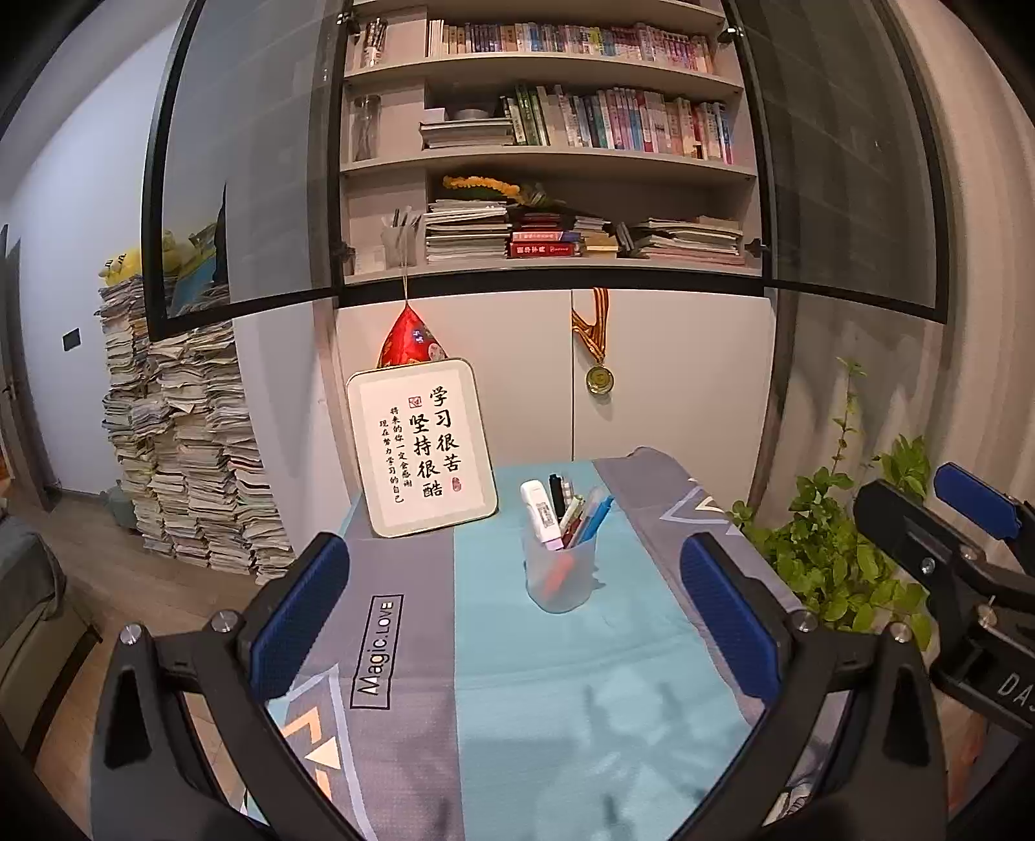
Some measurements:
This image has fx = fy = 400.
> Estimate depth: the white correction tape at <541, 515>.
About 40.7 centimeters from the camera.
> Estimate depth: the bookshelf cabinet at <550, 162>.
About 77.6 centimeters from the camera.
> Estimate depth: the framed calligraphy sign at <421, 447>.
About 55.4 centimeters from the camera.
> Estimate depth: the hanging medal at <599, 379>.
About 84.8 centimeters from the camera.
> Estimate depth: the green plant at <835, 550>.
About 54.3 centimeters from the camera.
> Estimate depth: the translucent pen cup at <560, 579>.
About 38.4 centimeters from the camera.
